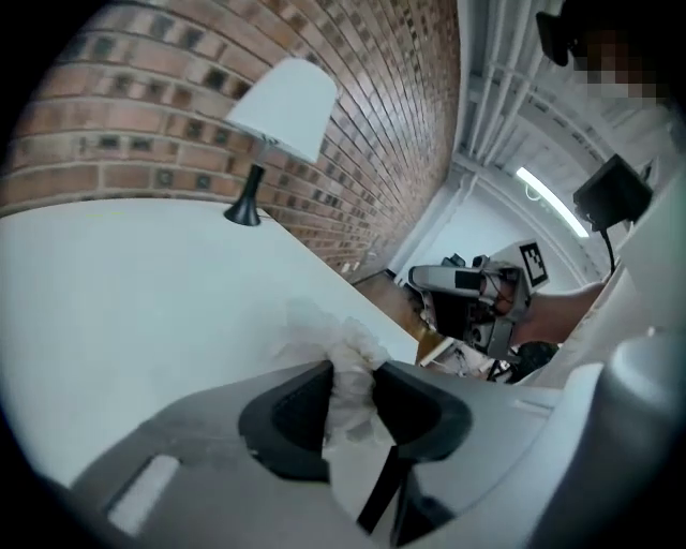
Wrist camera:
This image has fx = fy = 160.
Which of pixel (401, 301) and pixel (436, 141) is at the front, depth-wise? Tell me briefly. Answer: Looks like pixel (436, 141).
Which of pixel (377, 205) and pixel (313, 146) is at the front, depth-wise? Tell me briefly. Answer: Looks like pixel (313, 146).
Which of pixel (304, 137) and pixel (385, 282) is at the front, depth-wise? Tell me briefly. Answer: Looks like pixel (304, 137).
What's the depth of pixel (363, 142) in this frame? Tell me briefly. Answer: Somewhere near 0.614m.
How far off is pixel (377, 205) from pixel (313, 146)? Tell me briefly. Answer: ~0.967m
How far is pixel (401, 301) away from pixel (385, 282)? Tell me briefly. Answer: 0.470m
